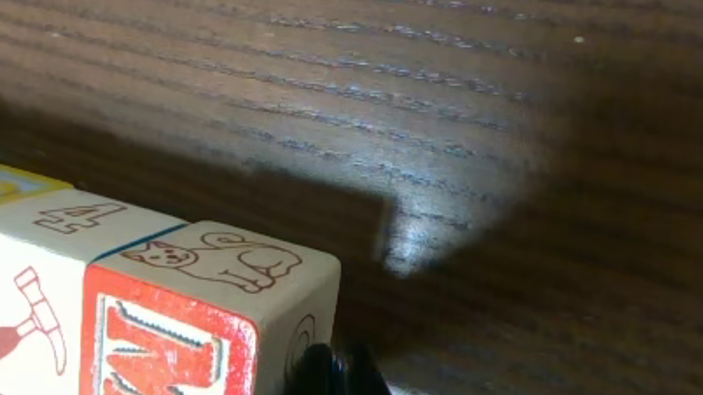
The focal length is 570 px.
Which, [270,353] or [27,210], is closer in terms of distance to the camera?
[270,353]

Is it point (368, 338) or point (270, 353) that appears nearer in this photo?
point (270, 353)

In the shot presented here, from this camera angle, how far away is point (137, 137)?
0.110m

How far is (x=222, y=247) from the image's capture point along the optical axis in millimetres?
92

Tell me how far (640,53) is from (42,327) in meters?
0.095

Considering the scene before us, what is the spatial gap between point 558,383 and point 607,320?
1.3 centimetres

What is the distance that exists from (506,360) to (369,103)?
0.047 metres

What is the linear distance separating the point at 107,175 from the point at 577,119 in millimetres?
89

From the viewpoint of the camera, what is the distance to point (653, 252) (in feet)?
0.271

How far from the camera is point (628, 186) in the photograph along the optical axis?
3.23 inches

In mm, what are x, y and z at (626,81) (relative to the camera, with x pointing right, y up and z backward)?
(38, 16, -80)

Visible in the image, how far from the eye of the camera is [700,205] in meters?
0.079

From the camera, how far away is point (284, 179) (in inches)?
3.96

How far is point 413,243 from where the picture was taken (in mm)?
94

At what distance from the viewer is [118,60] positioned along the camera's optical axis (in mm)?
108

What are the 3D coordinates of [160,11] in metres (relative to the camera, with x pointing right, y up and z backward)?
(-0.036, 0.035, -0.103)

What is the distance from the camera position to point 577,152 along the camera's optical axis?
0.274ft

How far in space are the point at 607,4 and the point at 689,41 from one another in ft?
0.037

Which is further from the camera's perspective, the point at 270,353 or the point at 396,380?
the point at 396,380

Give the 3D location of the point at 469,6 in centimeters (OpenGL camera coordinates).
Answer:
(1.8, 2.9, -8.5)

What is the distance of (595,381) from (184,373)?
0.200ft
